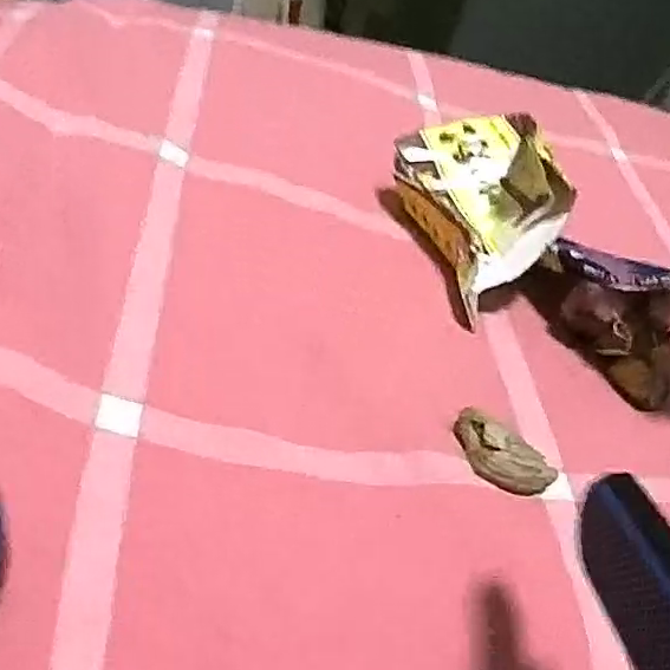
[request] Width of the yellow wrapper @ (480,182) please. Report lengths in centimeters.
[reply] Just about 4.7 cm.
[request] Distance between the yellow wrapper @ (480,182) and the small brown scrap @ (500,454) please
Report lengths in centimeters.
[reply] 10.1 cm
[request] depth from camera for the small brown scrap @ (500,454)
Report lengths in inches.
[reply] Looks like 6.4 in.
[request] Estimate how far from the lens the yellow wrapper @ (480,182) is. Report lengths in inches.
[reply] Close to 9.1 in.
